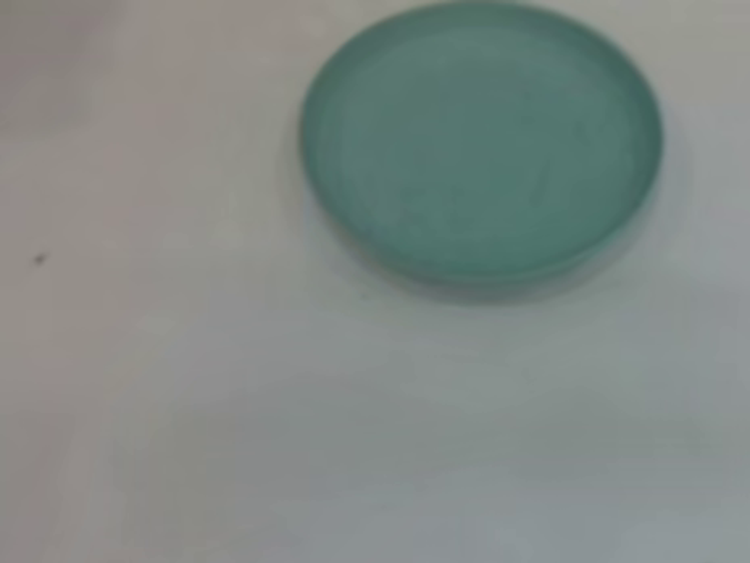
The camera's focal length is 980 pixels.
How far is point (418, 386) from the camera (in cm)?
49.1
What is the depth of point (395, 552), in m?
0.452
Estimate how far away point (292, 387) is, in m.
0.490
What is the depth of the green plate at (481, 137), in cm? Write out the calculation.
True size: about 20.0 cm
Opposite edges: (302, 143), (662, 143)
Apparent size = 662 - 302 = 360 px
Depth = focal length * true size / apparent size = 980 * 20.0 / 360 = 54.4 cm
